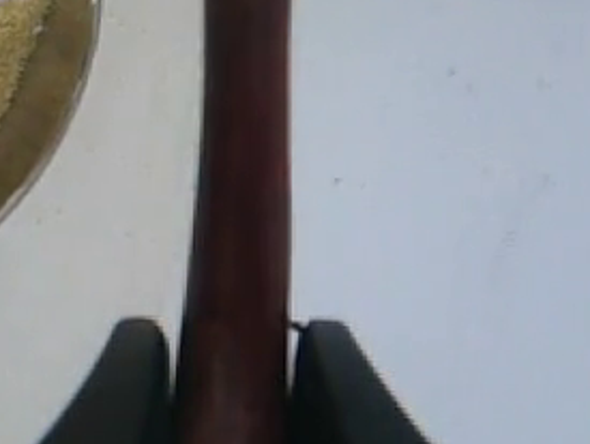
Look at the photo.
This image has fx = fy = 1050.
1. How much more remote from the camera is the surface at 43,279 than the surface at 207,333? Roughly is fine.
~334mm
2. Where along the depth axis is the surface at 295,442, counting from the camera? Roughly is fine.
~106mm
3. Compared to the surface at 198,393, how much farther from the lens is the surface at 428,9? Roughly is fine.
~330mm
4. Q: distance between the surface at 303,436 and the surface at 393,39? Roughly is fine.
~361mm
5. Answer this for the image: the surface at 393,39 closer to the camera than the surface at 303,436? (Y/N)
N
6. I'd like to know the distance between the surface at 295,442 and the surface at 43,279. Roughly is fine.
~348mm
